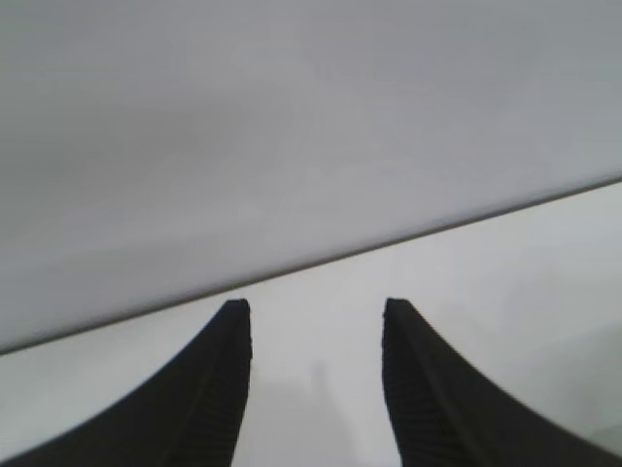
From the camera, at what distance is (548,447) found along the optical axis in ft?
0.214

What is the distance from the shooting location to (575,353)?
1.042 feet

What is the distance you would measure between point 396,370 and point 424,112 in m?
0.170

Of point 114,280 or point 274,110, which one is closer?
point 274,110

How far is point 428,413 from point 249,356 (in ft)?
0.163

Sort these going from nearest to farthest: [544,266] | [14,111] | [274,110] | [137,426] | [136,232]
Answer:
[137,426] < [14,111] < [274,110] < [136,232] < [544,266]

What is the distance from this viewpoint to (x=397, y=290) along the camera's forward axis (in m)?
0.340

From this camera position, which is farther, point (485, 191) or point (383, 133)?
point (485, 191)

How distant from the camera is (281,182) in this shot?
0.268m

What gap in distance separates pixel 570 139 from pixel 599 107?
29mm

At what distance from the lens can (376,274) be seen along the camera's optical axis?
345 millimetres

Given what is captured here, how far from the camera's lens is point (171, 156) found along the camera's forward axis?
0.226 m

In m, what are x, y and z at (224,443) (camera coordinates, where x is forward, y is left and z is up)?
(0.095, 0.017, -0.042)

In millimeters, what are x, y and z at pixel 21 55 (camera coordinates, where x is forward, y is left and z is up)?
(159, 93, 52)

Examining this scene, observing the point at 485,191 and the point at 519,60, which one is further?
the point at 485,191

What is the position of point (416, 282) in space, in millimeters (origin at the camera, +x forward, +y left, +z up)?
(342, -67, -42)

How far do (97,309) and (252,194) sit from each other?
149mm

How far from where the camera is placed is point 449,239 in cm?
35.4

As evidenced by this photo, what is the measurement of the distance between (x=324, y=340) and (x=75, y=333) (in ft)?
0.558

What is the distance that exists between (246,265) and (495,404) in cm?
27.2

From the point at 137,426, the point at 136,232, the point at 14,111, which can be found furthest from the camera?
the point at 136,232

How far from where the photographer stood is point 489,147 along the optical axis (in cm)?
29.7

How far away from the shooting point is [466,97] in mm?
248
